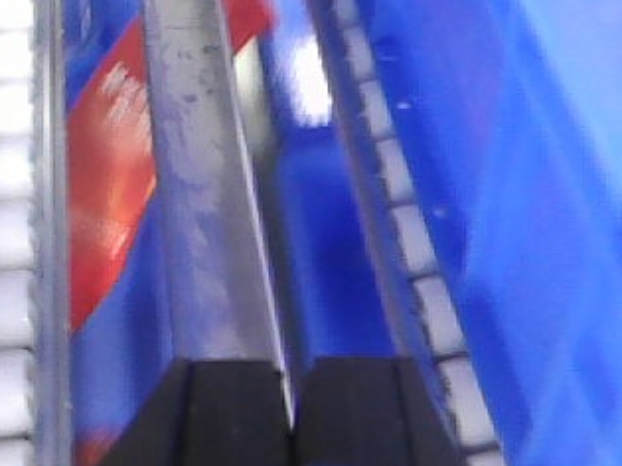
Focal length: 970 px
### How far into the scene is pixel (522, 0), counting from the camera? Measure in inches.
Approximately 9.5 in.

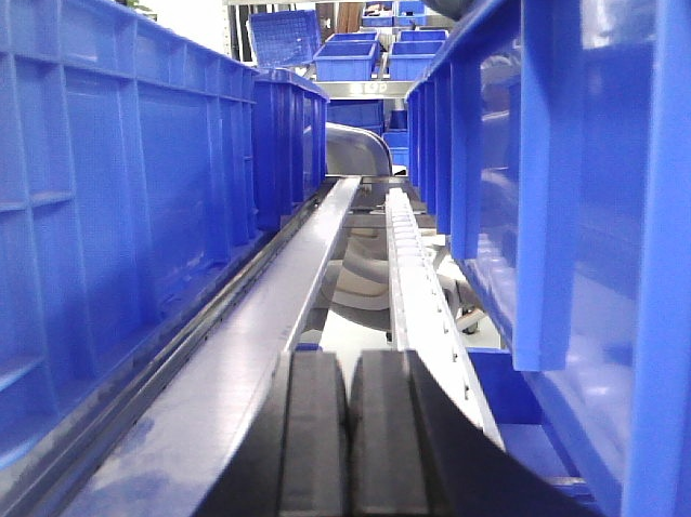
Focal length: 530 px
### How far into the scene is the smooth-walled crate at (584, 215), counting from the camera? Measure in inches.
Approximately 7.1 in.

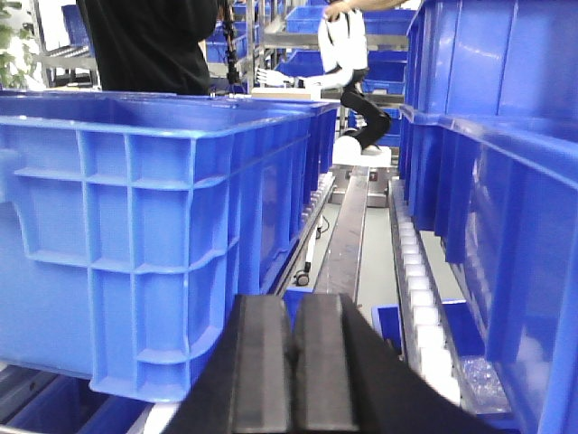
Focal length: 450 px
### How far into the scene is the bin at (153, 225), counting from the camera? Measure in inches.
Approximately 9.5 in.

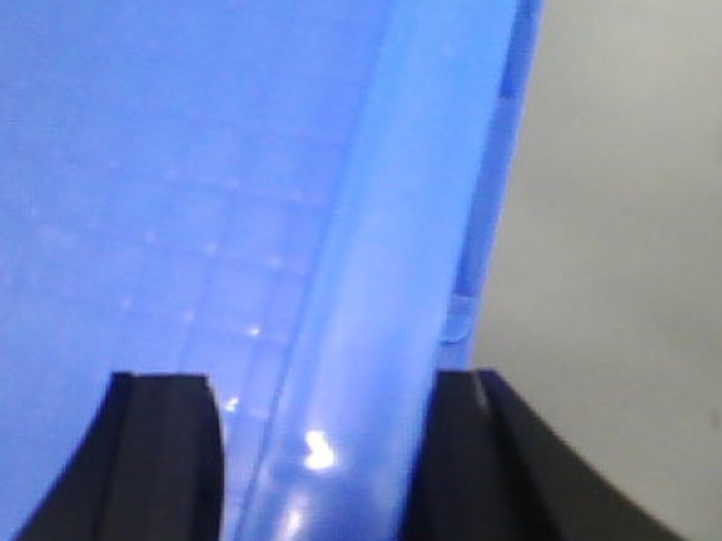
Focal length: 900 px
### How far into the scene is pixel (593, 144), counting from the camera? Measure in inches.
Approximately 50.4 in.

